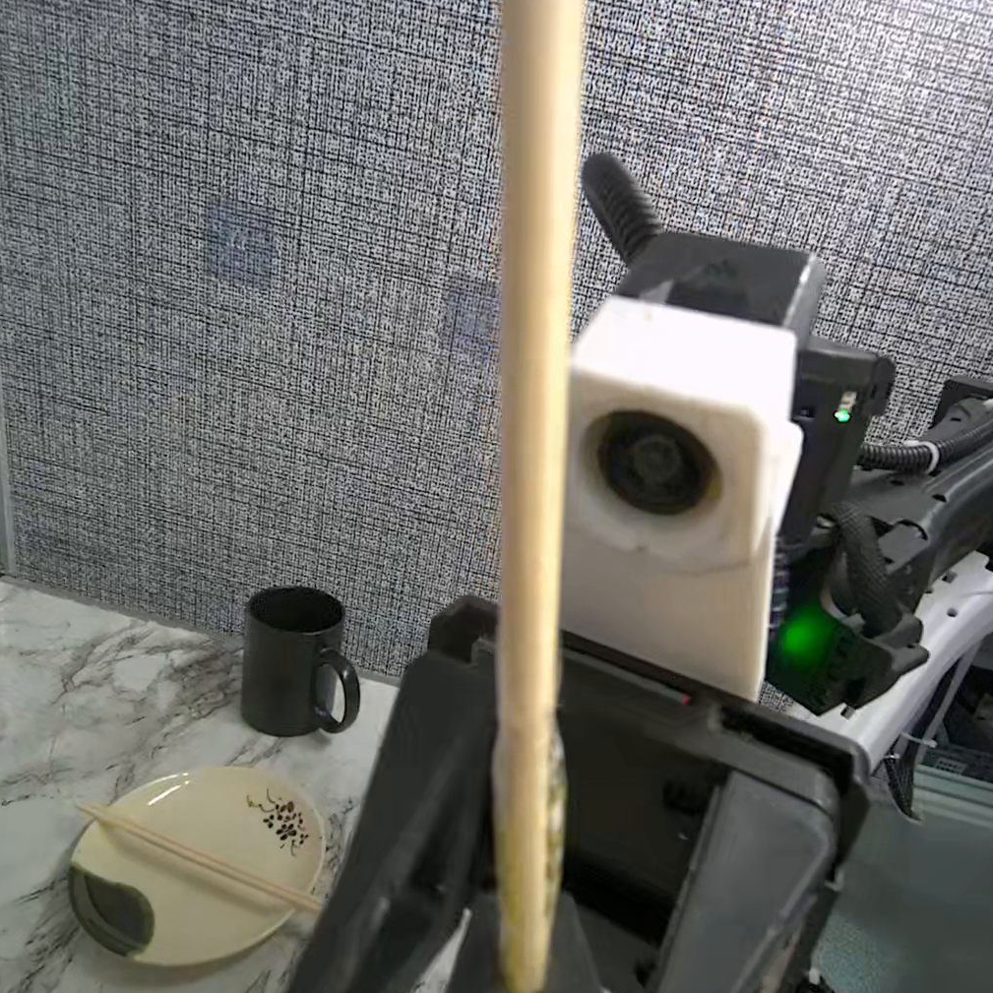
**Suppose a robot must pull the small cream plate at pixel 161,911, not push it, so it ends up further off-centre in the image. Which side of the small cream plate at pixel 161,911 should the gripper hold, left or right?**
Left

**Which way should the camera pan to push the black mug out of the frame as quickly as possible: left or right?**
Right

**Were the photo reflected across its vertical midline, where would the black mug end up, left or right?**
Right

